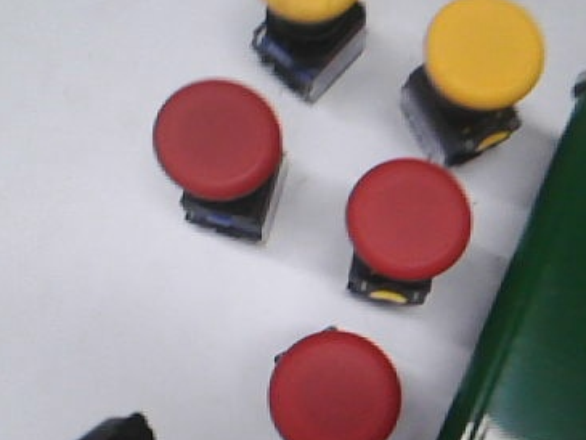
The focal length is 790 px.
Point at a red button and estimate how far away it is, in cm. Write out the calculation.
Location: (215, 129)
Endpoints: (173, 94), (263, 184)
Span in pixels = √((263 - 173)² + (184 - 94)²) = 127 px
Physical span ≈ 3.8 cm
Depth = focal length · physical span / span in pixels = 790 · 3.8 / 127 = 23.6 cm
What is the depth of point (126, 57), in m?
0.317
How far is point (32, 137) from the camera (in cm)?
30.9
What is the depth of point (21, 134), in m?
0.309
